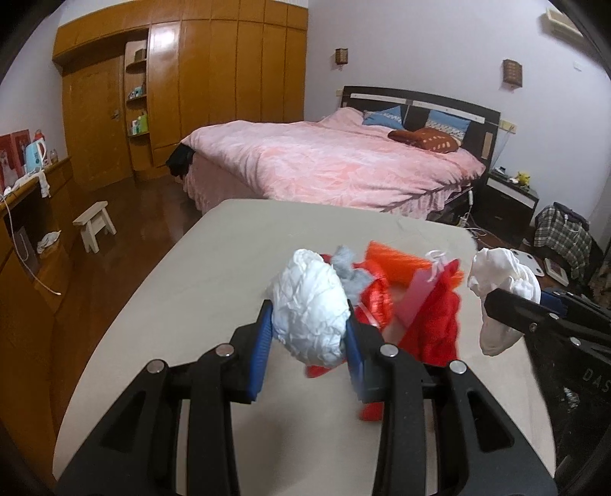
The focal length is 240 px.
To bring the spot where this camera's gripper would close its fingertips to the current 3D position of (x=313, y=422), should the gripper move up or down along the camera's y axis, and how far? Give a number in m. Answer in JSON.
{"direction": "down", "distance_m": 0.114}

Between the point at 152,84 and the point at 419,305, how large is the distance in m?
3.156

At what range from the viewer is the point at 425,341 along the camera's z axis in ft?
0.646

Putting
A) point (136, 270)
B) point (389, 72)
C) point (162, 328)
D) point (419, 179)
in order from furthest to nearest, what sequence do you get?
1. point (389, 72)
2. point (136, 270)
3. point (419, 179)
4. point (162, 328)

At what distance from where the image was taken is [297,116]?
3.315 metres

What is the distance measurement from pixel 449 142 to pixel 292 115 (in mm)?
2562

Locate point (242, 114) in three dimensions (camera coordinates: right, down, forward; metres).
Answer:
(-0.889, -1.869, 2.746)

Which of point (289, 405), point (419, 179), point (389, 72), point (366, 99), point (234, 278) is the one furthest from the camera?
point (366, 99)

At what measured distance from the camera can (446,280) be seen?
0.666ft

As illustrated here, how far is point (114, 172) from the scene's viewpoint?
2316 mm

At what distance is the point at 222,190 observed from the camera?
986 mm

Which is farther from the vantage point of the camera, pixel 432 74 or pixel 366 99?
pixel 366 99

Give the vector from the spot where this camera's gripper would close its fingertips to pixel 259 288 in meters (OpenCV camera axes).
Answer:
(-0.062, 0.015, 0.169)

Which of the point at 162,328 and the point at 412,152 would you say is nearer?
the point at 162,328

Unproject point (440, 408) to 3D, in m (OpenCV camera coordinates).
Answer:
(0.045, 0.054, 0.057)

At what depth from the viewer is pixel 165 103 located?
2006 mm

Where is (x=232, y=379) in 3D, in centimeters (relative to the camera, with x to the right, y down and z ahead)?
(-2.5, 4.3, 6.7)

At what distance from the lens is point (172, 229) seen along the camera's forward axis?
1.436 meters

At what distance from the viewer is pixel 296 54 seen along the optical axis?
2.634m

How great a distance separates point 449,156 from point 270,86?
2685mm

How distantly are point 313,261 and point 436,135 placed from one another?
1.922 metres

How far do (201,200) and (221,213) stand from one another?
0.971m

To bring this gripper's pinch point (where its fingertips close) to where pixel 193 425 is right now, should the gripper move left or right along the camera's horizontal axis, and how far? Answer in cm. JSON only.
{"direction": "left", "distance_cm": 2.9}

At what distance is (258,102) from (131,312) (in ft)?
11.071

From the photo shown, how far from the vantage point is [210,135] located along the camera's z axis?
4.005 feet

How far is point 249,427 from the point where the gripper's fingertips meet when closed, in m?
0.130

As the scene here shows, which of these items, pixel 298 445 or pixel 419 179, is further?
pixel 419 179
